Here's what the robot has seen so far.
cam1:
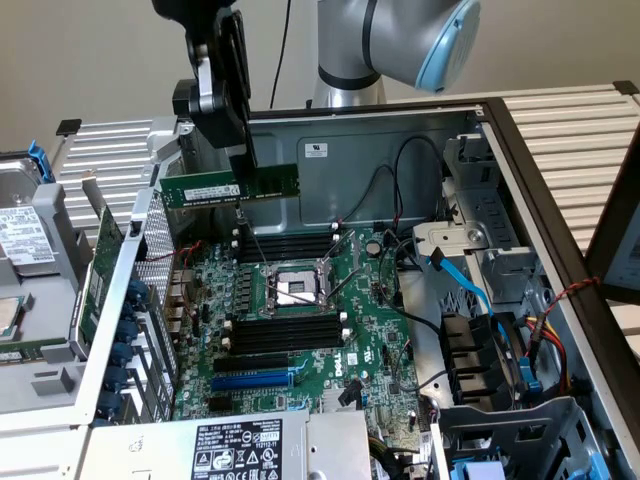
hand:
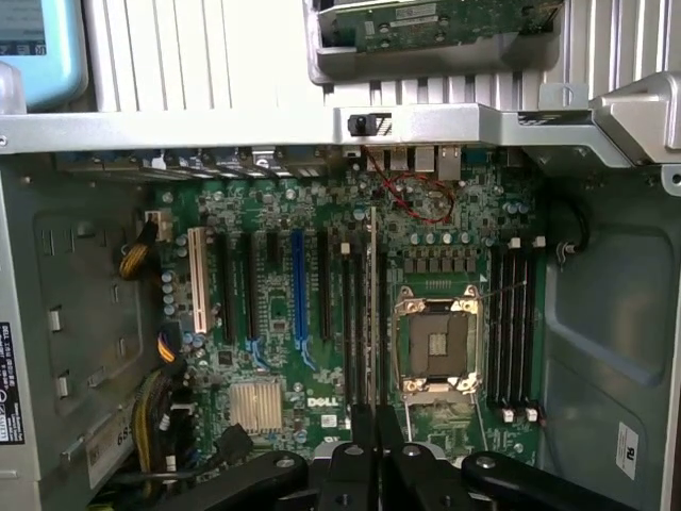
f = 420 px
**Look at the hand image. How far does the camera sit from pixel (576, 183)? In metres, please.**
The camera is 0.30 m from pixel (576, 183).

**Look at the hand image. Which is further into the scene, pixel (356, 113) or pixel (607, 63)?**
I'd go with pixel (607, 63).

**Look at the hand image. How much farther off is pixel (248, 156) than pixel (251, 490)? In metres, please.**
Around 0.14 m, I think.

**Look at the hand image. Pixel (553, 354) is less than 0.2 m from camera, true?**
No

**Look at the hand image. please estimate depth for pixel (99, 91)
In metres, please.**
The camera is 0.34 m from pixel (99, 91).

